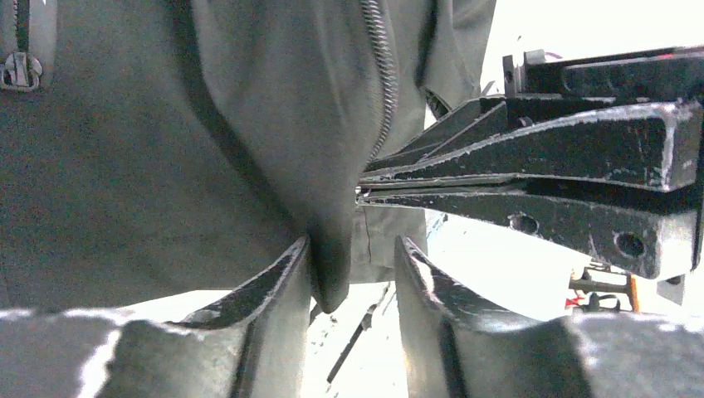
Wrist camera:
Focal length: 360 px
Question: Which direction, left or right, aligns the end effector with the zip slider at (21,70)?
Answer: left

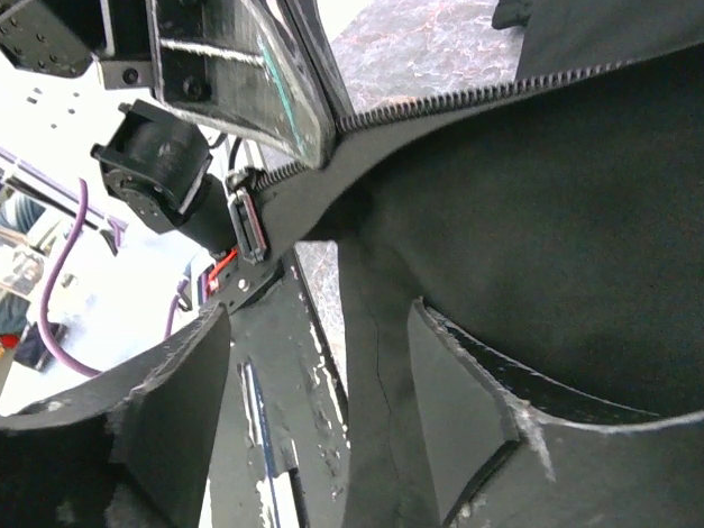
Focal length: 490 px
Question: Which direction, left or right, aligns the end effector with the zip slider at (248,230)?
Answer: left

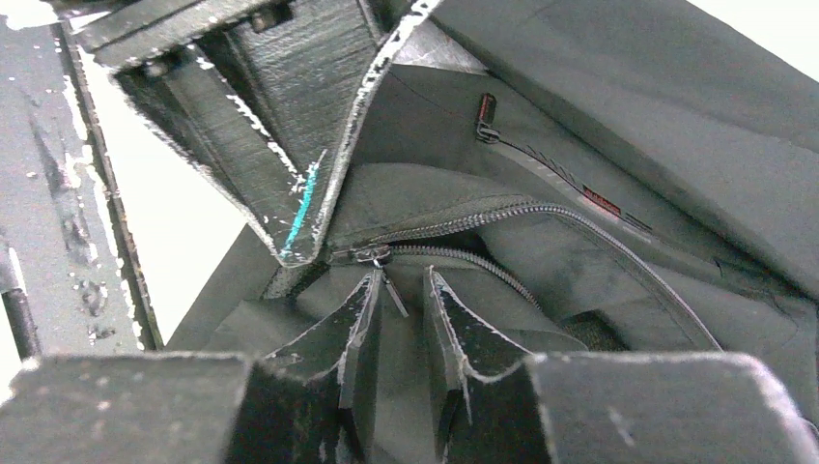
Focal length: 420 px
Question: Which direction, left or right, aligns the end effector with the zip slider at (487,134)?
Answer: right

